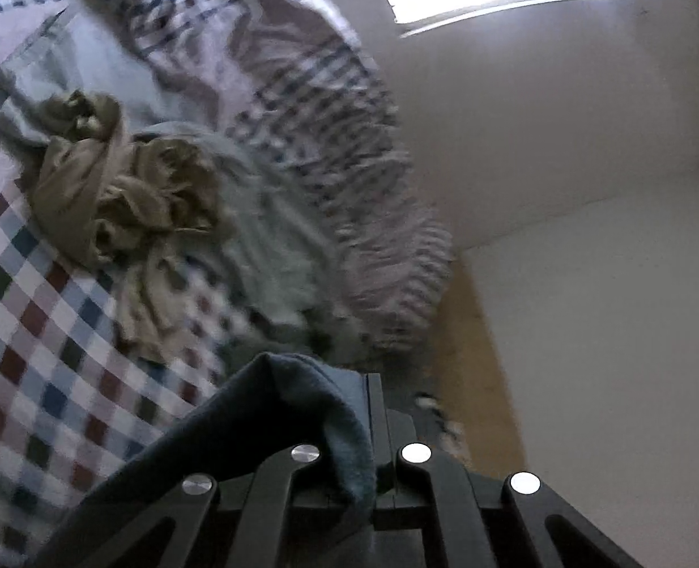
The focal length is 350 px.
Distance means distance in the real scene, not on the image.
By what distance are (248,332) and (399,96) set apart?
1149 mm

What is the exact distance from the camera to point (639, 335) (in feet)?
3.642

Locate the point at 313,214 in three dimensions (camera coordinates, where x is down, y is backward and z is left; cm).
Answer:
(-17.4, -86.2, 9.0)

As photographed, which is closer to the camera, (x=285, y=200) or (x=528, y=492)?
(x=528, y=492)

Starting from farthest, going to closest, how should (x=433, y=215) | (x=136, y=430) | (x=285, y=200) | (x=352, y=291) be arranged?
(x=433, y=215), (x=352, y=291), (x=285, y=200), (x=136, y=430)

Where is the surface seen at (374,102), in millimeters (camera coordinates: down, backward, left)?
(-541, -942, -71)

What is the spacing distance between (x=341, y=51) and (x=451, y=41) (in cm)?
58.2

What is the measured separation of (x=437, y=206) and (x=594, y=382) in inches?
43.07

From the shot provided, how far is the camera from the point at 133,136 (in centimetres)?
36.5

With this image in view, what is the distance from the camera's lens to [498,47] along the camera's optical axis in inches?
42.46

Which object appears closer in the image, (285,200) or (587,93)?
(285,200)

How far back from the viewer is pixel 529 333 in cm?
138.2

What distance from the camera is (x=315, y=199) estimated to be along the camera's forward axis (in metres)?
0.872

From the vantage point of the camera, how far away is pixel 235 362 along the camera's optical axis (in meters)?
0.448

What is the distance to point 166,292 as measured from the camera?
0.373 meters

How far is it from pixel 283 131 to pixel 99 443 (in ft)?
2.369

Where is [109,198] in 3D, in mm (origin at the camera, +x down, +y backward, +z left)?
(-87, -279, 238)

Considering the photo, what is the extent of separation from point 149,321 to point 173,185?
0.568ft

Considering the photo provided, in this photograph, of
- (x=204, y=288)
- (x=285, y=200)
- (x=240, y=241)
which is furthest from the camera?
(x=285, y=200)

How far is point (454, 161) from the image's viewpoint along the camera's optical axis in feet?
4.835

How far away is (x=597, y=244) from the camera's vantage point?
1.473 meters

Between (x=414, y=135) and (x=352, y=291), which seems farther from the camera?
(x=414, y=135)

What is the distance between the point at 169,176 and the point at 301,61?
0.554 metres
